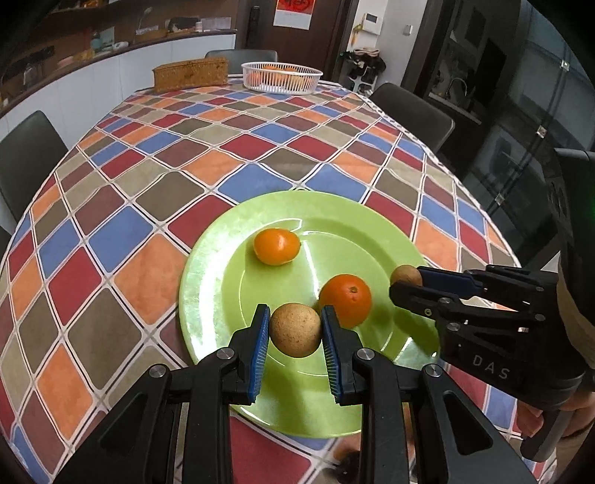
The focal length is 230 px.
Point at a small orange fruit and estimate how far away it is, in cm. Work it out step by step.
Location: (276, 246)
Edges: (253, 247), (300, 247)
Size in pixels = 300 - 253 = 47 px
Actual size ≈ 3.8 cm
Distance = focal length · actual size / size in pixels = 230 · 3.8 / 47 = 18.6 cm
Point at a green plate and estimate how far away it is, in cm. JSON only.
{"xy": [334, 231], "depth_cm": 22.4}
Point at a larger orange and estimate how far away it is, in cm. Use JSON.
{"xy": [346, 299], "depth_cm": 15.0}
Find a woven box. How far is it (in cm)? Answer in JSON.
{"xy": [190, 74], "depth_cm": 50.7}
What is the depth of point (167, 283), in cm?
17.0
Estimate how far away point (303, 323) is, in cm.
10.4
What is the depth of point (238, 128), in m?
0.36
